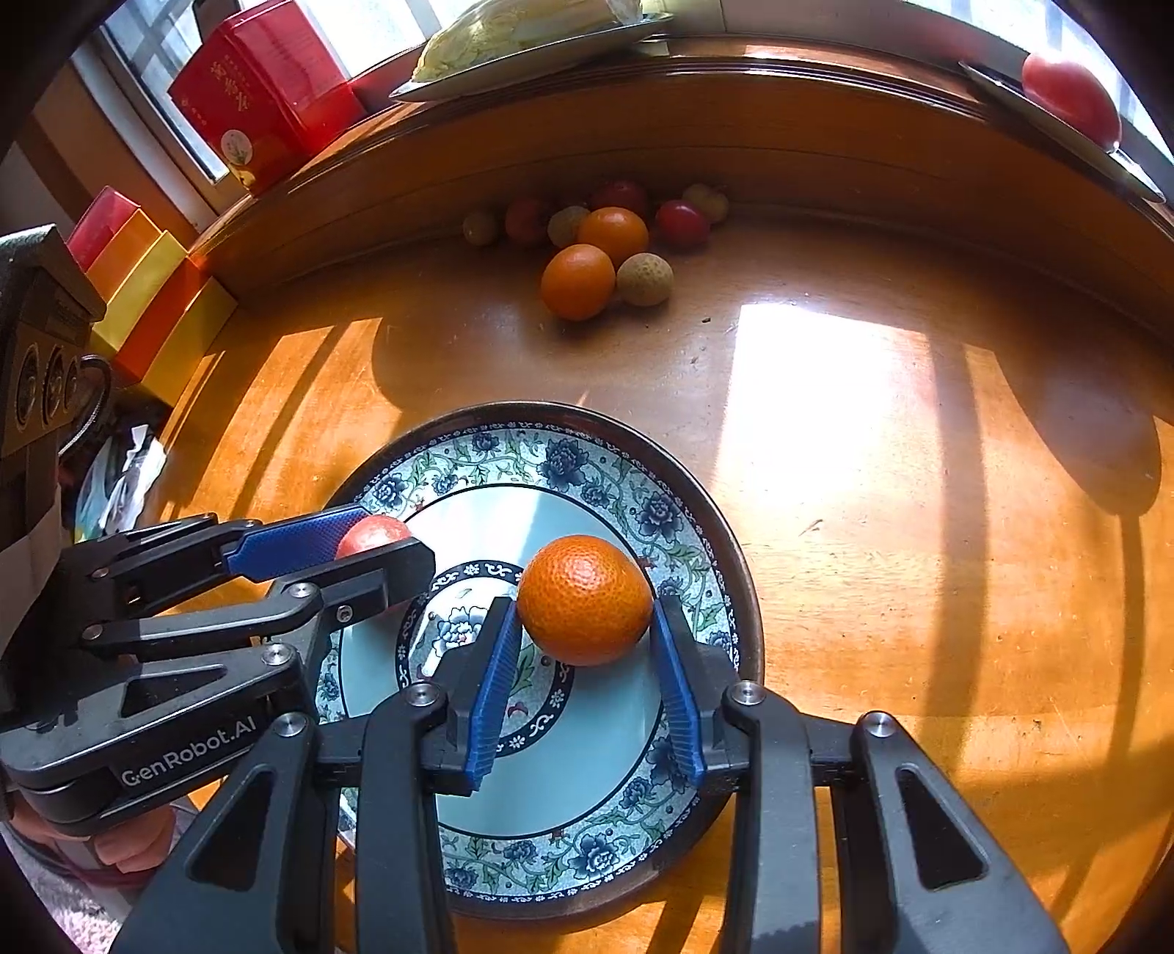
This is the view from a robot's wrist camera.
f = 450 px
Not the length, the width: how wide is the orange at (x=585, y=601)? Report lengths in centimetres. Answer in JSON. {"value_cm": 3.4}
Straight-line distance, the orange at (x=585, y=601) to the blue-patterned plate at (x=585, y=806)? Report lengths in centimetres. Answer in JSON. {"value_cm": 6.8}
